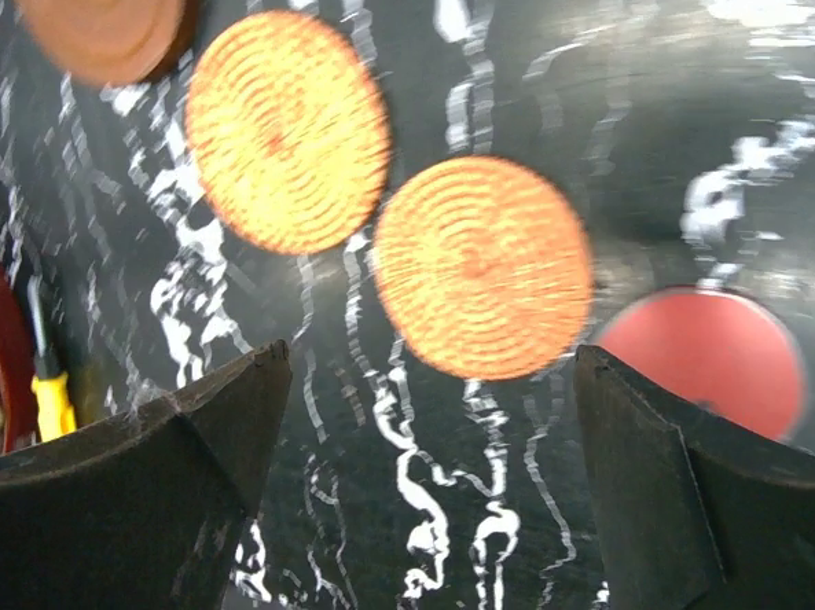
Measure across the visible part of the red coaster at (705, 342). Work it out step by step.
Physical span ≈ 7.3 cm
Opposite edges: (630, 308), (804, 391)
Span in pixels = √((804 − 630)² + (391 − 308)²) = 193 px
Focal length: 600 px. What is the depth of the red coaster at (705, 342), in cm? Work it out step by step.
Depth = focal length × physical span ÷ span in pixels = 600 × 7.3 ÷ 193 = 22.7 cm
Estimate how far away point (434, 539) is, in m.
0.319
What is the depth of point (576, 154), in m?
0.233
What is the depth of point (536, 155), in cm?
23.9
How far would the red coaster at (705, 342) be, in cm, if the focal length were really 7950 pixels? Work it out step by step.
Depth = focal length × physical span ÷ span in pixels = 7950 × 7.3 ÷ 193 = 300.7 cm
